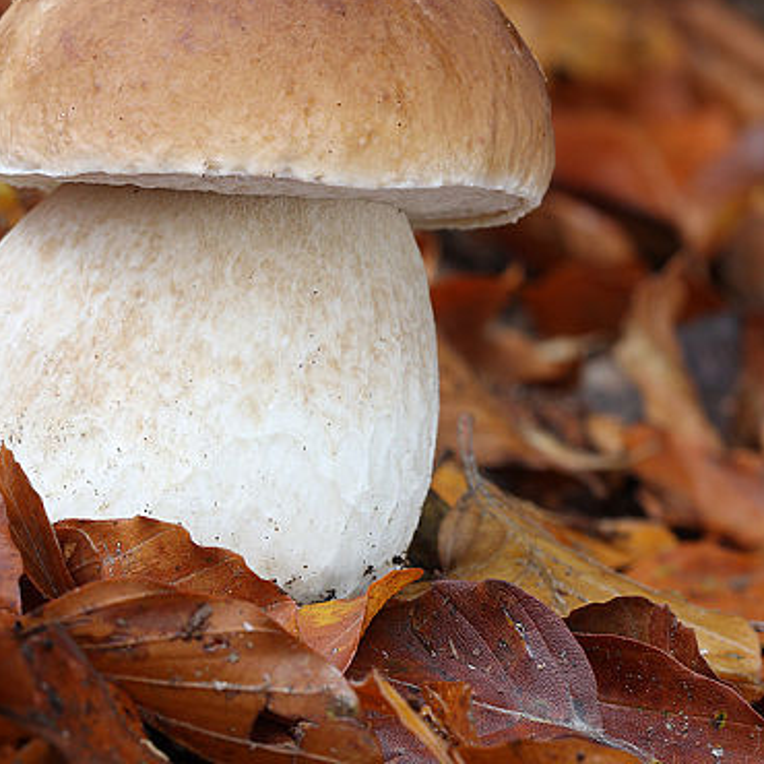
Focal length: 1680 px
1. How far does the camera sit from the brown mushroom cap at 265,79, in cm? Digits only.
27.3
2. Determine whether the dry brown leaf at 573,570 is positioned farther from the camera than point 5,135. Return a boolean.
true
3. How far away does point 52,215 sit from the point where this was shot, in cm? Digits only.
32.0
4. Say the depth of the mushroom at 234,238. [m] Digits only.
0.308
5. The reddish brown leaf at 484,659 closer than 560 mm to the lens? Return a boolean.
true
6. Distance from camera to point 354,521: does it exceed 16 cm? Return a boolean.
true
